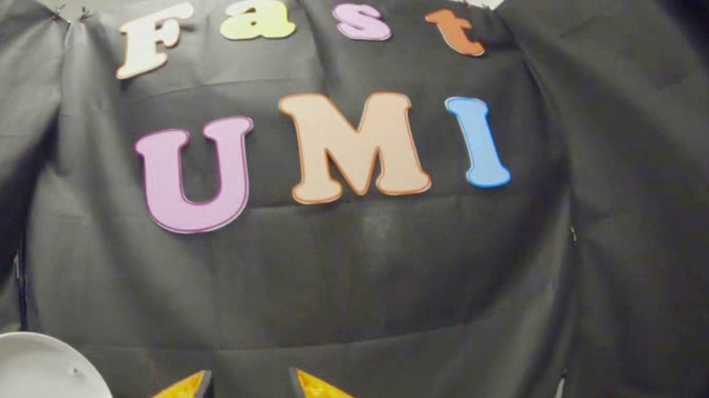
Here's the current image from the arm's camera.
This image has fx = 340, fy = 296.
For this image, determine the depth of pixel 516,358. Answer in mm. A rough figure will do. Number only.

741

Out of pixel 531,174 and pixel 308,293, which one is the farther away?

pixel 531,174

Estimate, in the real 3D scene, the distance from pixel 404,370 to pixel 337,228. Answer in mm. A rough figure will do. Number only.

396

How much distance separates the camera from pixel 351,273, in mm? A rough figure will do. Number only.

716

